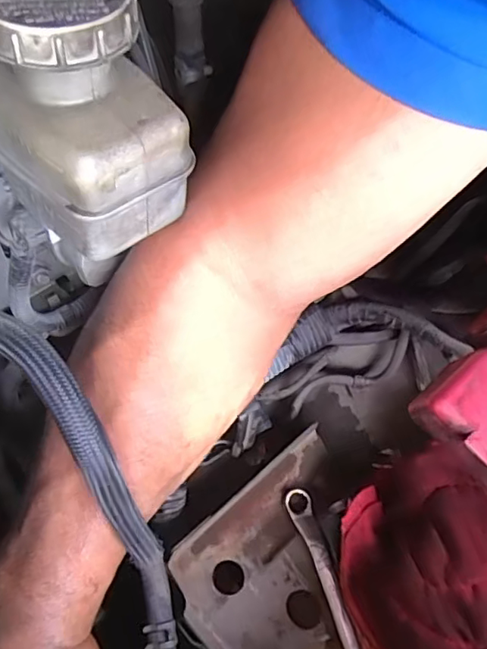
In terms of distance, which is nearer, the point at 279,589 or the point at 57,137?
the point at 57,137

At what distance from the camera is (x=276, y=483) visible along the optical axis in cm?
38.0

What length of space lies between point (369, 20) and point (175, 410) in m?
0.176

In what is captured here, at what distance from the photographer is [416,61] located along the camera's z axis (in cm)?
18.4

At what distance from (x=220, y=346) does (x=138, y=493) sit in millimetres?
89

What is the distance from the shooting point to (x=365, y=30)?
0.189 m

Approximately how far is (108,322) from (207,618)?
193mm

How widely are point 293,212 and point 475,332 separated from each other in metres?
0.081

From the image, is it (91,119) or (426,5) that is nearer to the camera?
(426,5)

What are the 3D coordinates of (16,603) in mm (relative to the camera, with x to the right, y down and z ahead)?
(-117, 144, 276)

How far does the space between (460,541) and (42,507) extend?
23.8 cm

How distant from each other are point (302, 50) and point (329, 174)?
0.154ft

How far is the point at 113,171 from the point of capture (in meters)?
0.196

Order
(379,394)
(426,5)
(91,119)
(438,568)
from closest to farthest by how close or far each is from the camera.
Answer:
(426,5) < (91,119) < (438,568) < (379,394)

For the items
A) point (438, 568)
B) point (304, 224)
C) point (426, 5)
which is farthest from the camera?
point (438, 568)

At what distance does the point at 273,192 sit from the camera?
21.8 cm

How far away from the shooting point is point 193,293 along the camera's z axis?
24.4cm

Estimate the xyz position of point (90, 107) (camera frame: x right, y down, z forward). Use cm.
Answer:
(-5.8, -8.1, 20.4)

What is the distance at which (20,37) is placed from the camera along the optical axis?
175 mm

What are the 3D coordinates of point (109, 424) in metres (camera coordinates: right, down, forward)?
(-0.065, 0.048, 0.261)

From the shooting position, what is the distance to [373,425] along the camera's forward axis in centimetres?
41.4

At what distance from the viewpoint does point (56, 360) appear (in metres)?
0.214

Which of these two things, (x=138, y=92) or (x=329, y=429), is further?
(x=329, y=429)
